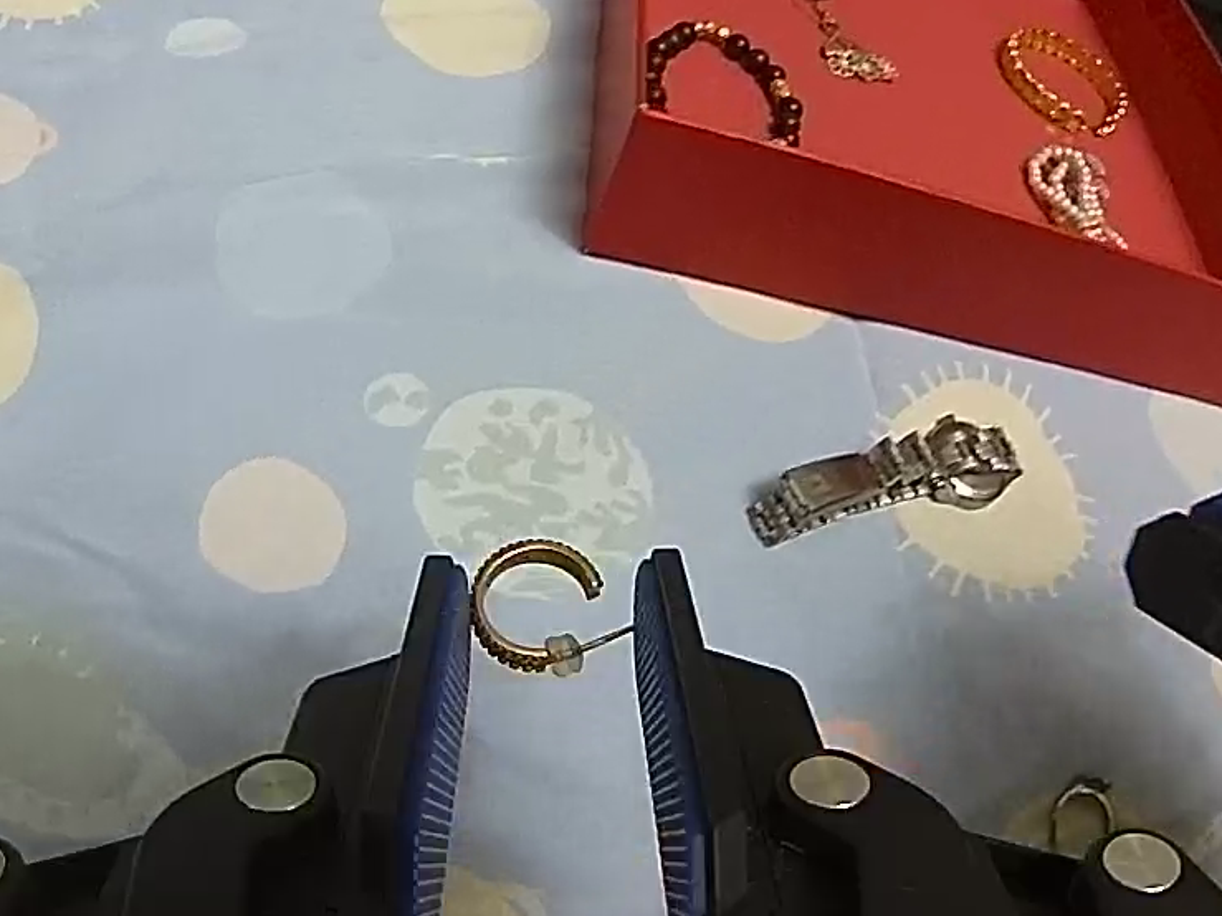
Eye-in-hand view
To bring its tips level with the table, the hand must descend 65 mm.
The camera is 189 mm above the table.
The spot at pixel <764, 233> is 23 mm above the table.
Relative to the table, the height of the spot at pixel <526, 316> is 0 mm.
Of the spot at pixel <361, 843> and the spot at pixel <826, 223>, the spot at pixel <361, 843> is higher.
